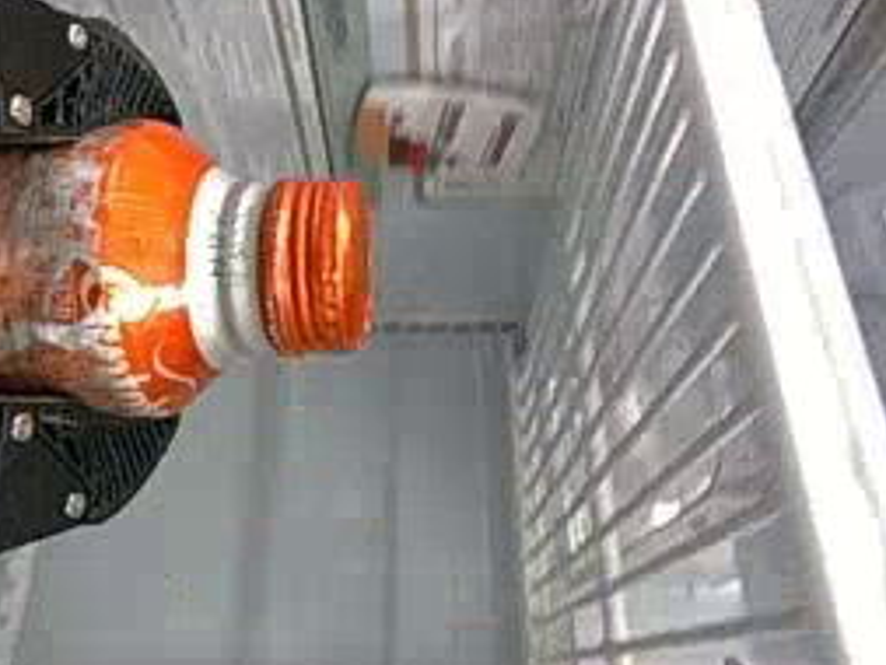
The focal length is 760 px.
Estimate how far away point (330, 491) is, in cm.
45.2
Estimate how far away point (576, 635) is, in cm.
30.2
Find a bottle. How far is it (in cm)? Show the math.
Location: (85, 271)
Edges: (75, 145), (75, 397)
Apparent span = 397 − 145 = 252 px
Actual span ≈ 4.4 cm
Distance = focal length × actual span / apparent span = 760 × 4.4 / 252 = 13.3 cm
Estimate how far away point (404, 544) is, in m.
0.438
